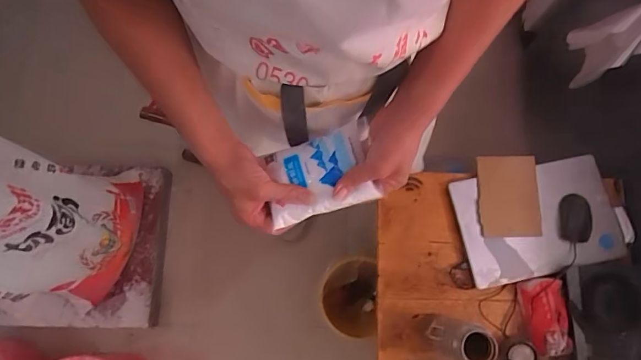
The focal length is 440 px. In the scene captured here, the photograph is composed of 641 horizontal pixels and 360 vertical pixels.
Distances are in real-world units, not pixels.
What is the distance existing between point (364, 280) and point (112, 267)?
78.3 cm

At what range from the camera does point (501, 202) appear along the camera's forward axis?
101.9cm

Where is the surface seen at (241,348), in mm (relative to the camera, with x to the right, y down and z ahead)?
(-281, 601, 1551)

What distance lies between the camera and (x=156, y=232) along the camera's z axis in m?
1.509

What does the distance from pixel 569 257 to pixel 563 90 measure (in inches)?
24.23

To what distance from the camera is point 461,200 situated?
1025 mm

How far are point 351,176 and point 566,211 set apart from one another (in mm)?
703

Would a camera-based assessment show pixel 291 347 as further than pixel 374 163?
Yes

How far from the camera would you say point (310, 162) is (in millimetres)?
587

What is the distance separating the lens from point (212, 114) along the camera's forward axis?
0.540 m

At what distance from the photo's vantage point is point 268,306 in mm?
1631

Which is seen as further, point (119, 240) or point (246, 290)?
point (246, 290)

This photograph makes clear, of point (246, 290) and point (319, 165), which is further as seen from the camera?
point (246, 290)

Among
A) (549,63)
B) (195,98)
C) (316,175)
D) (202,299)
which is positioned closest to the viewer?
(195,98)

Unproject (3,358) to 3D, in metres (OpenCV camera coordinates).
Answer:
(-0.919, 0.517, 1.263)

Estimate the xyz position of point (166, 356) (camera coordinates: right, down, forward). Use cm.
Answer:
(-51.1, 58.8, 144.7)

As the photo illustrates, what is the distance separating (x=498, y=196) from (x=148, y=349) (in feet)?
4.057

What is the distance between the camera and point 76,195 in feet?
3.739

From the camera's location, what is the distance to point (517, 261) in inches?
38.90

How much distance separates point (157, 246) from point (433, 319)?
971 millimetres

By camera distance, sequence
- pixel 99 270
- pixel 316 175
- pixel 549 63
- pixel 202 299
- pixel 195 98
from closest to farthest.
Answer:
pixel 195 98
pixel 316 175
pixel 99 270
pixel 549 63
pixel 202 299

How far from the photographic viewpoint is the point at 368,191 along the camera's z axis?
0.579m

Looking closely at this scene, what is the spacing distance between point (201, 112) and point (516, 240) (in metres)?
0.790
